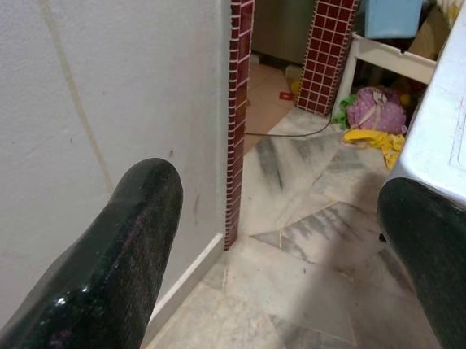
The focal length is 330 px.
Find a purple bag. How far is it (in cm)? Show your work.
Location: (376, 110)
Opposite edges: (348, 111), (404, 111)
Size in pixels = 404 - 348 = 56 px
Actual size: about 24.2 cm
Distance from the camera = focal length * actual size / size in pixels = 330 * 24.2 / 56 = 142.6 cm
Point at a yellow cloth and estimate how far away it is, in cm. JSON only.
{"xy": [391, 144], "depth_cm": 145.1}
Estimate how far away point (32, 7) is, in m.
0.30
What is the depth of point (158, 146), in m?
0.55
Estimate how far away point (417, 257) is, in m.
0.09
